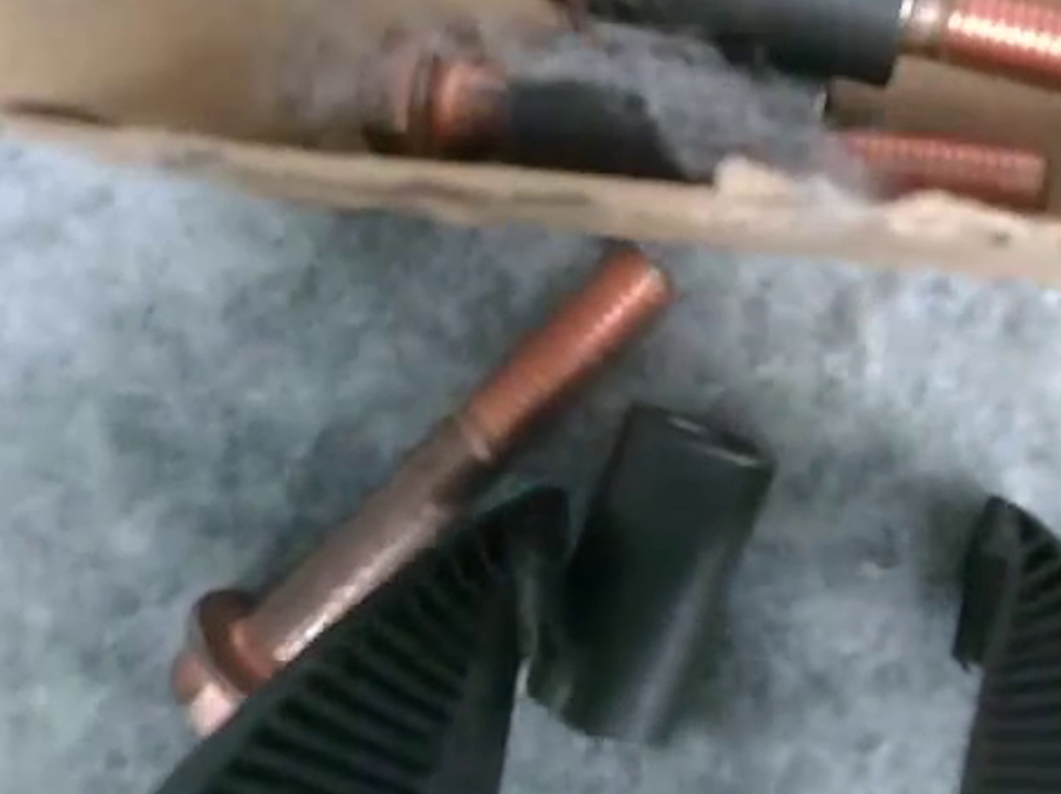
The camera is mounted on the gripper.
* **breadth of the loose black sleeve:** 17 millimetres
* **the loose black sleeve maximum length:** 37 millimetres
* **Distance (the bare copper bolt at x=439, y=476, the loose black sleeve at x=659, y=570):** 28 millimetres
